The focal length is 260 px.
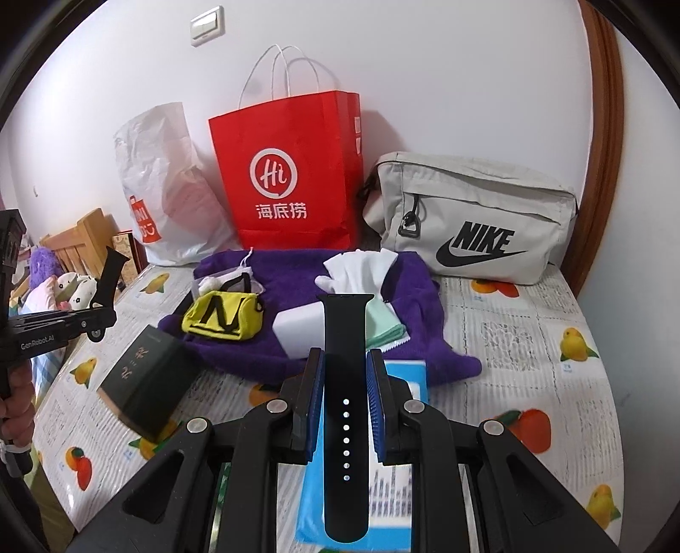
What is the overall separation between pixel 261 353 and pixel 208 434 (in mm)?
245

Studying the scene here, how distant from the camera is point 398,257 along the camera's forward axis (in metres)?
0.37

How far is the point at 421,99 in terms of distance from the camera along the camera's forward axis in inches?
13.84

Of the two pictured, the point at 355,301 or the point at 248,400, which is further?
the point at 248,400

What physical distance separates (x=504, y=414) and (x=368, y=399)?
205 mm

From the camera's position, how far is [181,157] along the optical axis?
35.1 centimetres

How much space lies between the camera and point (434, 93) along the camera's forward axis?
0.34m

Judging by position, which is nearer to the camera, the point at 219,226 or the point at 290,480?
the point at 290,480

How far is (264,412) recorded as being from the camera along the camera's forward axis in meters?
0.07

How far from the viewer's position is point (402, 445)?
0.06 metres

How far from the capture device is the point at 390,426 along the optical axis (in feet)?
0.23

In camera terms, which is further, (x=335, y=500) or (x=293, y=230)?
(x=293, y=230)

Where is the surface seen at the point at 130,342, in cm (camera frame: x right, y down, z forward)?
(-35.5, 8.7, 31.7)

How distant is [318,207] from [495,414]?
0.36 meters

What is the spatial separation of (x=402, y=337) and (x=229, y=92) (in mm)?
556

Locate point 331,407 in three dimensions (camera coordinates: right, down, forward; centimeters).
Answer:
(-0.6, 5.4, 11.2)

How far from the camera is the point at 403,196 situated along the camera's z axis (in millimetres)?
362

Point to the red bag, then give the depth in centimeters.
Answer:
[289,179], 36.9 centimeters

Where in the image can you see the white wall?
[425,64]
